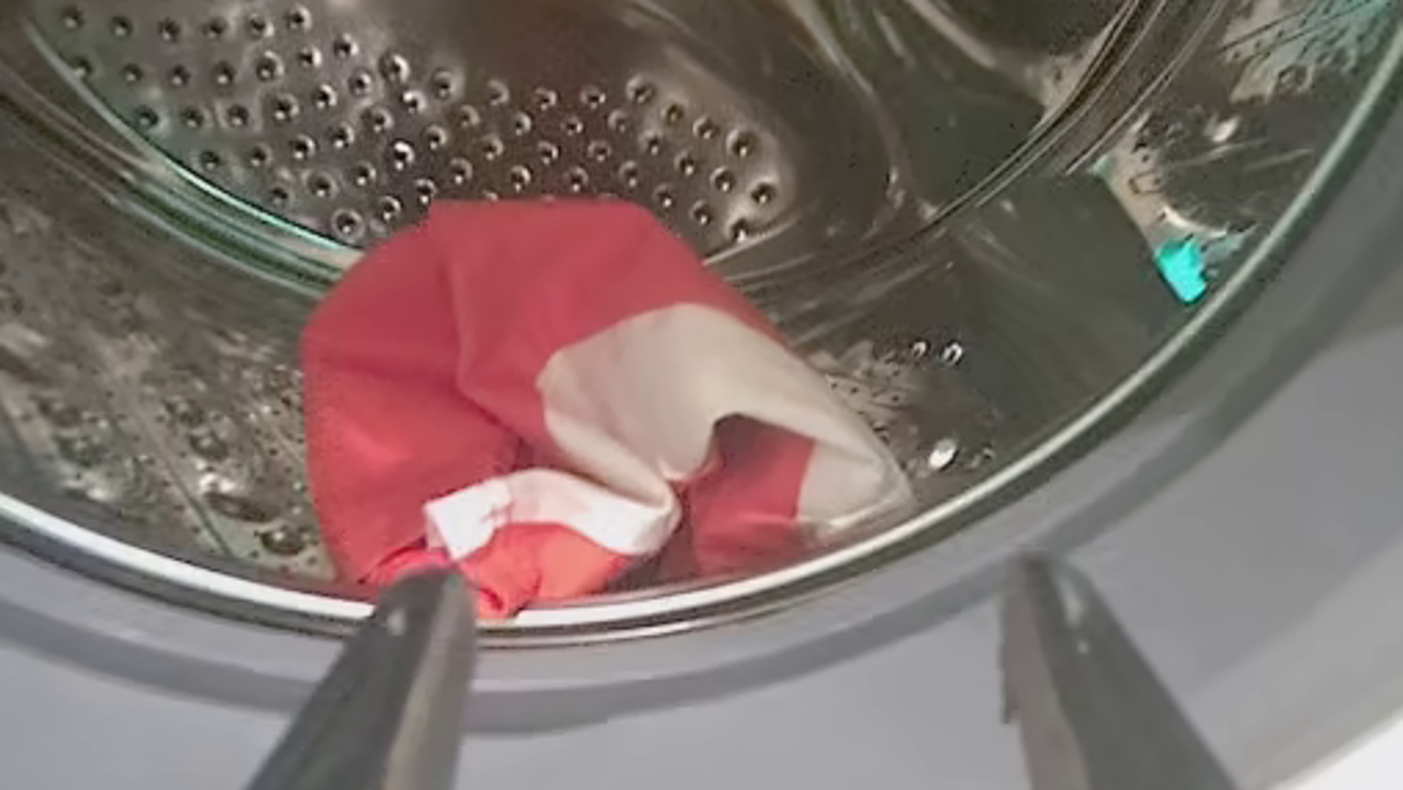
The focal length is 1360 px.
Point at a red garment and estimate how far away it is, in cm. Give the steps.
Location: (570, 415)
Opposite edges: (307, 439), (791, 351)
Size in pixels = sqrt((791 - 307)^2 + (439 - 351)^2) = 492 px
Real size ≈ 11.4 cm
Distance = focal length * real size / size in pixels = 1360 * 11.4 / 492 = 31.5 cm
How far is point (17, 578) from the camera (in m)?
0.237
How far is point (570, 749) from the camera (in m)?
0.236
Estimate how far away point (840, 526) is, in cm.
28.5
